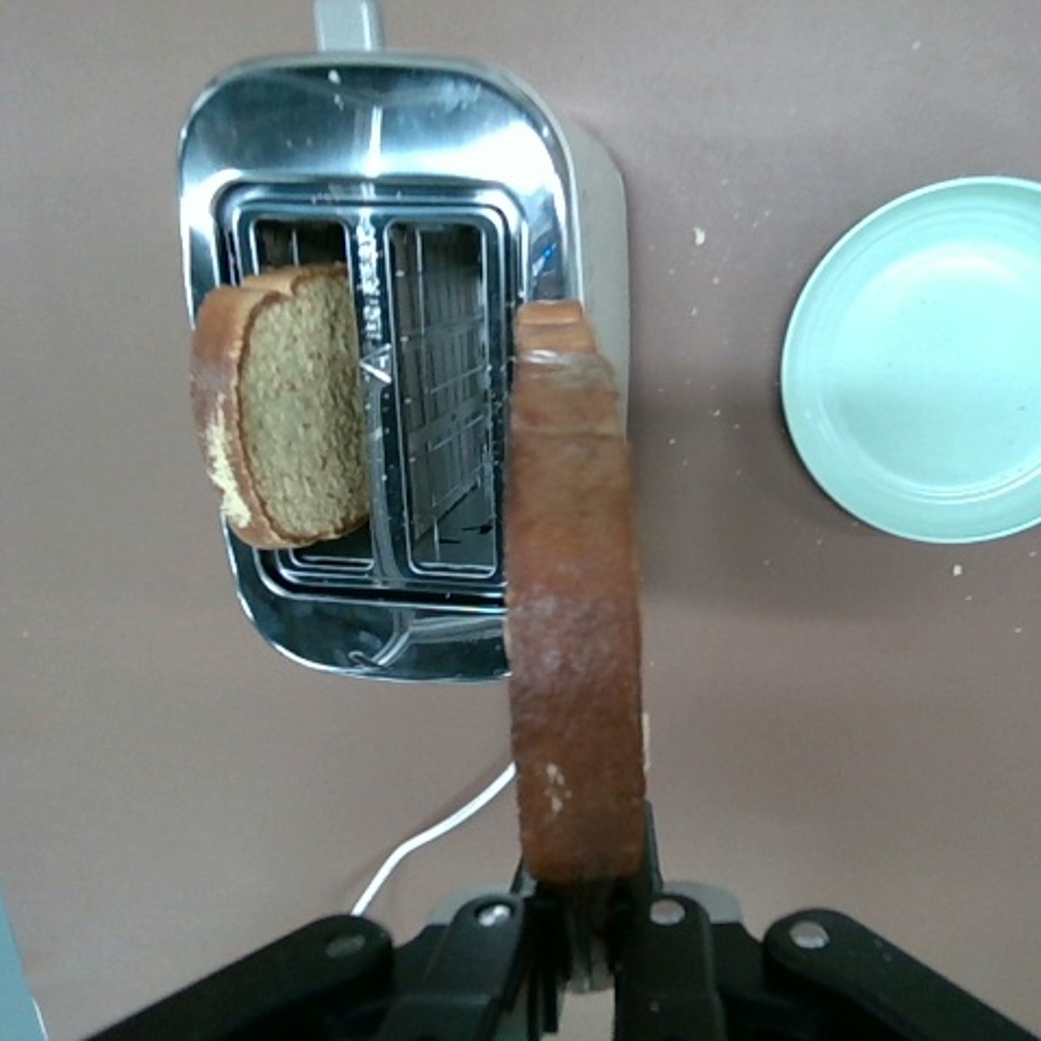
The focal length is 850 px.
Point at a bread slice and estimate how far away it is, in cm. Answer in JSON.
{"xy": [277, 355], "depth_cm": 30.1}
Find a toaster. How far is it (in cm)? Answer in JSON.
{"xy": [427, 172], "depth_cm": 29.6}
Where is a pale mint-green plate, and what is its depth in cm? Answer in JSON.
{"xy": [972, 355], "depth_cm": 47.0}
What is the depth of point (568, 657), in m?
0.123
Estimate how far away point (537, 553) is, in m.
0.124
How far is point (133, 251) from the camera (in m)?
0.497
